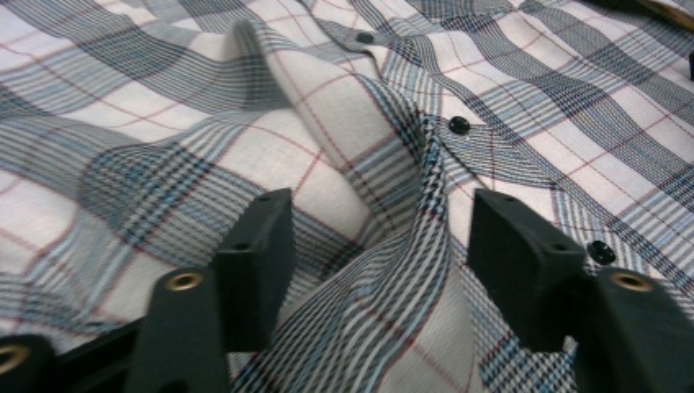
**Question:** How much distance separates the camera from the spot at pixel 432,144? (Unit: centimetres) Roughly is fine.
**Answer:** 11

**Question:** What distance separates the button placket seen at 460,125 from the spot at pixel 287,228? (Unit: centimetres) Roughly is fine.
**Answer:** 13

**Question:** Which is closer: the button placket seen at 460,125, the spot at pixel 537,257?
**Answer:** spot at pixel 537,257

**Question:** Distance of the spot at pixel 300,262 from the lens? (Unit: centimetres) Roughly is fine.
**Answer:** 12

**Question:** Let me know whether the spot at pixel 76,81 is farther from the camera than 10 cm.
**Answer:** yep

